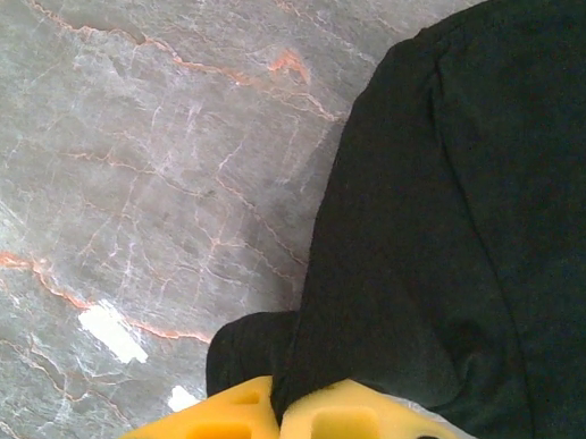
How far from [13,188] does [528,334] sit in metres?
0.26

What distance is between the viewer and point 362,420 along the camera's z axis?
0.07 m

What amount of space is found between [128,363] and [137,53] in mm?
147

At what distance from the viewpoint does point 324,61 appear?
21.0cm

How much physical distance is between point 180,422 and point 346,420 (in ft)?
0.09

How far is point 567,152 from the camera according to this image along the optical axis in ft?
0.72

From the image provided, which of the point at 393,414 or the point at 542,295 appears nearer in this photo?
the point at 393,414

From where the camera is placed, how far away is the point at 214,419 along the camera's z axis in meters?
0.07

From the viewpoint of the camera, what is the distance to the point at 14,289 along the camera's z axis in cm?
20.6

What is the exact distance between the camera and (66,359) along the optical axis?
20.9cm

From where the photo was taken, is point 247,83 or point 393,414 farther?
point 247,83

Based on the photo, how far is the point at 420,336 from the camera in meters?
0.20

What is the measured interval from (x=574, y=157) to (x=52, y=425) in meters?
0.28

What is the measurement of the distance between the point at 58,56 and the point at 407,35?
6.44 inches

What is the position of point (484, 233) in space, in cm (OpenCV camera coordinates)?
(9.2, 0.7, 21.8)

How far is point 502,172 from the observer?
0.22 m

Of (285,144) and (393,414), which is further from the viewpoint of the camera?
(285,144)

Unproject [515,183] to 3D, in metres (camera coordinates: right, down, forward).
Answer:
(0.107, -0.017, 0.219)

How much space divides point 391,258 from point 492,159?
0.07 meters

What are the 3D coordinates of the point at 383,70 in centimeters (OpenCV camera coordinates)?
(4.3, -7.1, 21.4)

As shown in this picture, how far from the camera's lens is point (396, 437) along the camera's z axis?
0.06 meters
